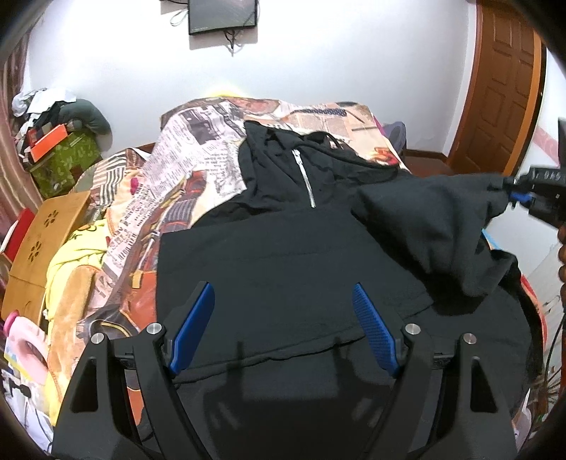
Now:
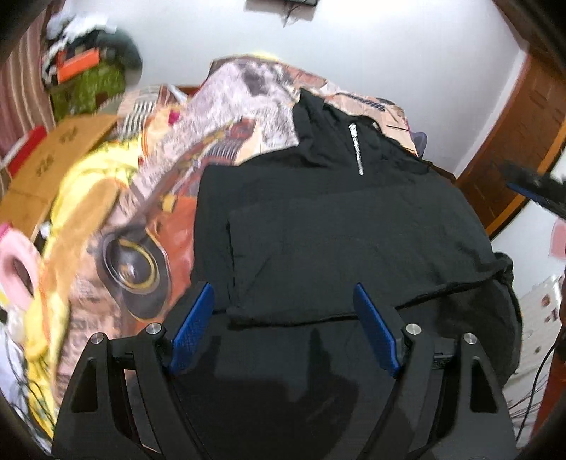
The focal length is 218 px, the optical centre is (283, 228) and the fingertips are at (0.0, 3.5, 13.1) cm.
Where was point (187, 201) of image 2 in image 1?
[150, 276]
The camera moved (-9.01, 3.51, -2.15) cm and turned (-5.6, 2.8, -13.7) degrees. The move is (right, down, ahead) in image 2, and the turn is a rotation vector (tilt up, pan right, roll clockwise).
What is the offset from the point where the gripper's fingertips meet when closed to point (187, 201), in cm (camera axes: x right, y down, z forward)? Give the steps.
Same point in image 1: (150, 276)
Lens distortion: too large to triangulate
Depth: about 31.8 cm
Right of the camera: about -15.2 cm
Down from the camera: about -4.2 cm
From the fingertips = (right, down, depth) - fingertips = (-15.2, -4.2, 31.8) - (0.0, 3.5, 13.1) = (-15.2, -7.7, 18.7) cm
Would the fingertips close on that exact spot? no
